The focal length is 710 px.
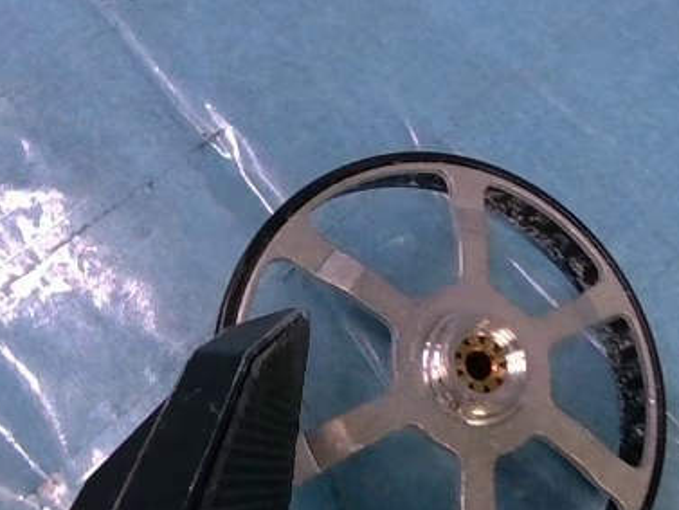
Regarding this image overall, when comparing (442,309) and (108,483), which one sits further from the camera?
(442,309)

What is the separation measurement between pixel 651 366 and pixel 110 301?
4.15 inches

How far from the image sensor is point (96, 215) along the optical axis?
6.29 inches

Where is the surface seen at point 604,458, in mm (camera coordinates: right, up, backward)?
(43, -33, -112)

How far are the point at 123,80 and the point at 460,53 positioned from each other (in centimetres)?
8.2

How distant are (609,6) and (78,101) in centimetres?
14.0

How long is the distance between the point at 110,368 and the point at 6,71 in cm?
7.7

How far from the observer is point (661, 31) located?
188mm

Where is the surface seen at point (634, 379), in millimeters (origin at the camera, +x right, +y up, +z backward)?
(51, -22, -118)

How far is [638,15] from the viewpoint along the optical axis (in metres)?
0.190

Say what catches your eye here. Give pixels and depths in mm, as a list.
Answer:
- spoked rotor (458, 391): 107 mm

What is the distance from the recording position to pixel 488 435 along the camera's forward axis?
0.107 m

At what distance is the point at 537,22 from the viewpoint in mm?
187

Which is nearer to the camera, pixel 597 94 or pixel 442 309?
pixel 442 309

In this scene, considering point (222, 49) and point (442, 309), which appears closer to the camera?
point (442, 309)

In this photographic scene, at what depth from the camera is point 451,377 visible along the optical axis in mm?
108

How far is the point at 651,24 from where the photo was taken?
0.189m

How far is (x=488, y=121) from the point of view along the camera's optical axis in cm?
17.4
